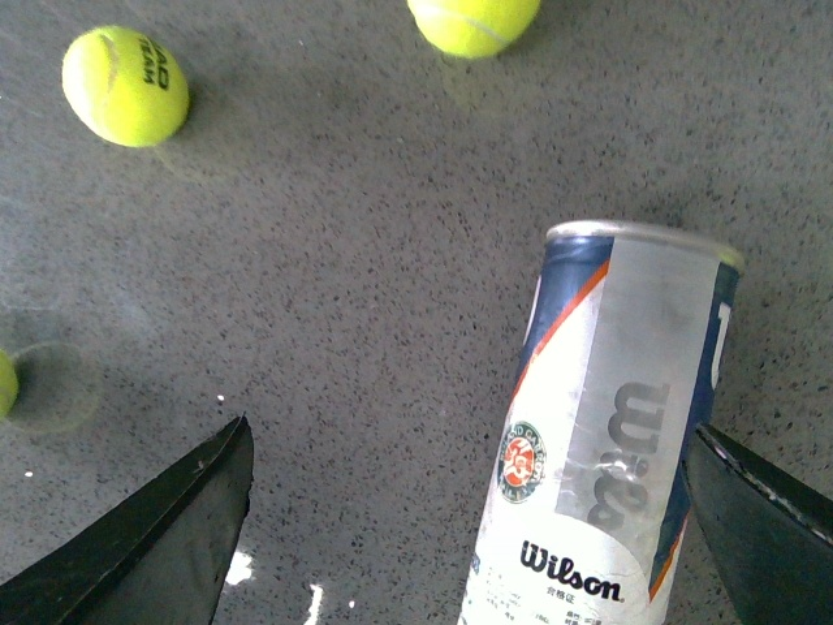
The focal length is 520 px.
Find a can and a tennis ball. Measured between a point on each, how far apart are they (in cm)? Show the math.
Can: at (582, 526), depth ≈ 17.4 cm
Tennis ball: at (125, 87), depth ≈ 29.2 cm
Offset across the image ≈ 30.0 cm
Depth offset = 29.2 - 17.4 = 11.8 cm
Straight-line distance = √(offset across the image² + depth offset²) = √(30.0² + 11.8²) = 32.2 cm
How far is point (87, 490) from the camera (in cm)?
32.8
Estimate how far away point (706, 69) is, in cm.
25.0
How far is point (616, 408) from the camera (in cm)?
17.5
